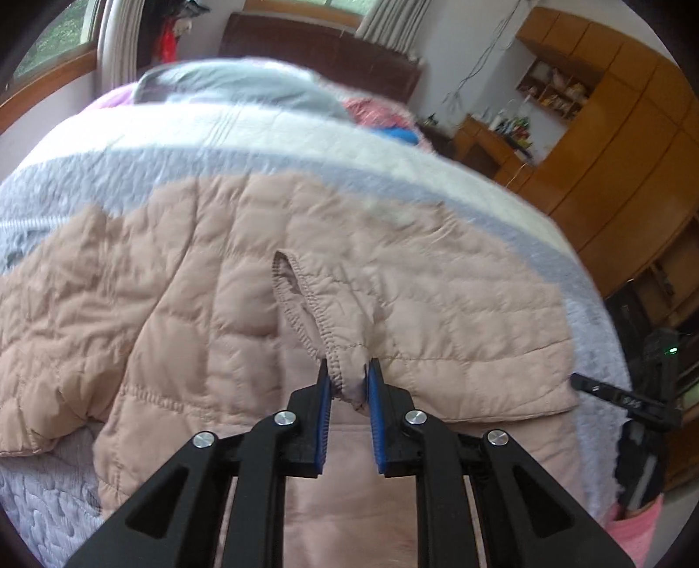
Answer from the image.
At what distance from the camera does the surface at x=230, y=99 appear?
Options: 529mm | 273mm | 141mm

529mm

What is the distance between the camera and the surface at x=282, y=98?
Options: 2580mm | 1570mm | 581mm | 955mm

581mm

Of the two, the surface at x=485, y=194 and the surface at x=359, y=522, which one is farther back?
Options: the surface at x=485, y=194 | the surface at x=359, y=522

the surface at x=485, y=194

How far is the surface at x=244, y=114 from me, looking through this camera?
Options: 384mm | 689mm

384mm

Could you estimate how far the surface at x=307, y=228 is from the camera?
Options: 257mm | 141mm | 469mm

257mm

How much distance separates the camera from the surface at x=219, y=158?
Options: 143mm | 557mm | 282mm | 1100mm

282mm

